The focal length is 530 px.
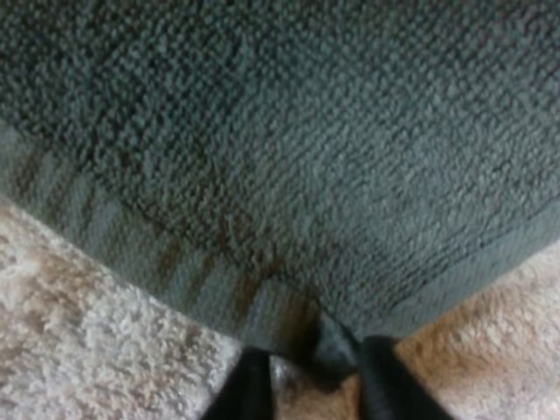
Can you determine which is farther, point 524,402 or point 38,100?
point 524,402

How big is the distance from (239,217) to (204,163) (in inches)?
0.48

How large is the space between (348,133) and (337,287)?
1.25 inches

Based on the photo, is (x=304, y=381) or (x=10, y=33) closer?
(x=10, y=33)

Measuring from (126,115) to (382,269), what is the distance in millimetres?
57

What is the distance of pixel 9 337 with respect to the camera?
0.113 m

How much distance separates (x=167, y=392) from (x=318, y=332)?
3.6cm

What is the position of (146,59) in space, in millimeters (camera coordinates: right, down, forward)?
(-25, -27, 91)

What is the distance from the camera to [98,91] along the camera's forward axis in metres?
0.092

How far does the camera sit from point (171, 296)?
0.106 m

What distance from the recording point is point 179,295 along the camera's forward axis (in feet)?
0.348

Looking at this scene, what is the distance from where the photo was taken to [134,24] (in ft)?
0.292

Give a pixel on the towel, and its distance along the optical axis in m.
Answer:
(306,131), 0.096 m

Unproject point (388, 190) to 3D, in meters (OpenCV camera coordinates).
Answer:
(0.018, -0.006, 0.101)

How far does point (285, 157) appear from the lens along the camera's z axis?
0.098 metres

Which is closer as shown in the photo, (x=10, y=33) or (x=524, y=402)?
(x=10, y=33)

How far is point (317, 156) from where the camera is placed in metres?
0.098

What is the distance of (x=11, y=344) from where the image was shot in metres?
0.114
